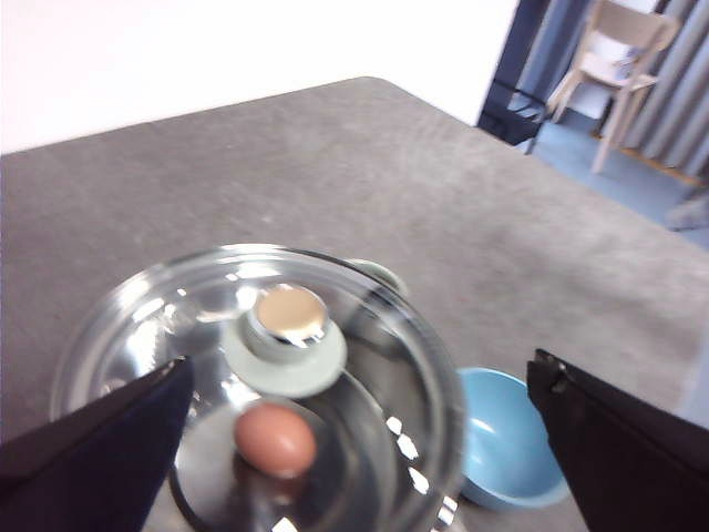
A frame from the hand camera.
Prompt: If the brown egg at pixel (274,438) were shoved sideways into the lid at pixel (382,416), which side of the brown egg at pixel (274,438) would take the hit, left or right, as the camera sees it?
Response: right

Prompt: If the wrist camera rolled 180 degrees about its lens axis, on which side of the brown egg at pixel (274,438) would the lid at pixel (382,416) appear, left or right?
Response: left

